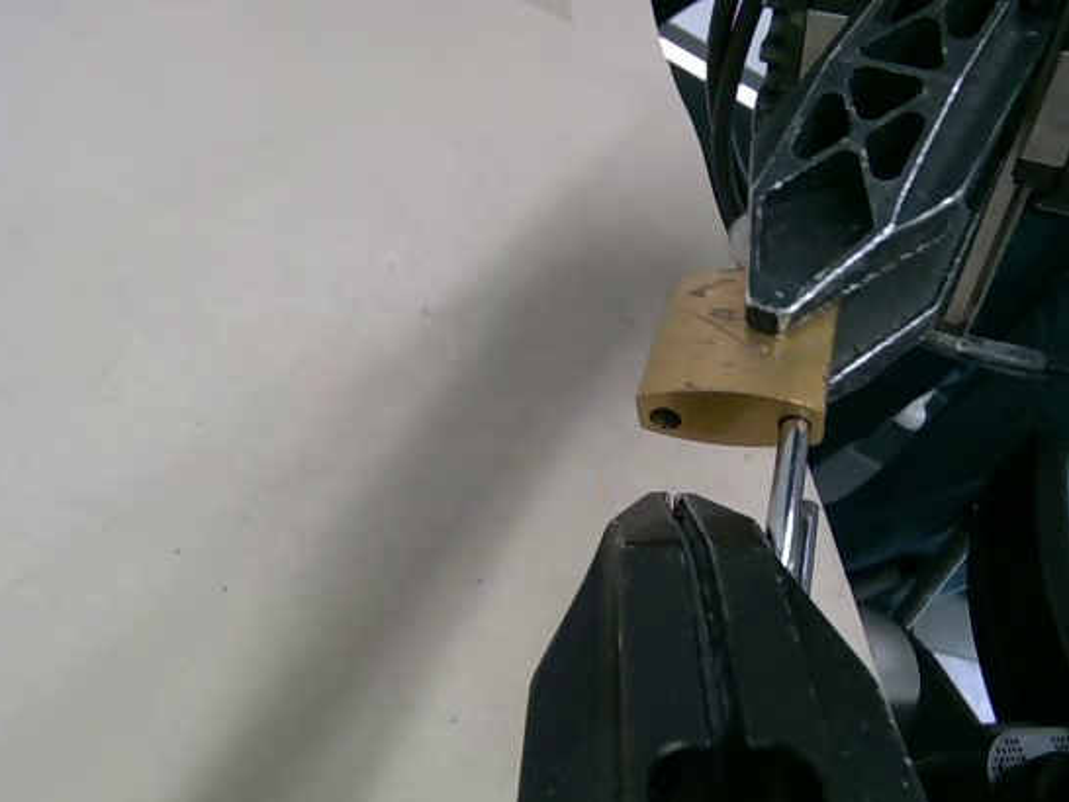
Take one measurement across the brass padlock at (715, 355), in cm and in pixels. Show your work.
True size: about 2.2 cm
Opposite edges: (653, 349), (828, 368)
Size in pixels = sqrt((828 - 653)^2 + (368 - 349)^2) = 176 px
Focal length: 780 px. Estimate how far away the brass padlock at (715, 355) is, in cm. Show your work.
Depth = focal length * true size / size in pixels = 780 * 2.2 / 176 = 9.8 cm
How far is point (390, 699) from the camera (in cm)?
18.4
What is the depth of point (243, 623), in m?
0.178
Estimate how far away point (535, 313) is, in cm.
28.9
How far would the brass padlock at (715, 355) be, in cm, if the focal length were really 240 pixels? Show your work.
Depth = focal length * true size / size in pixels = 240 * 2.2 / 176 = 3.0 cm
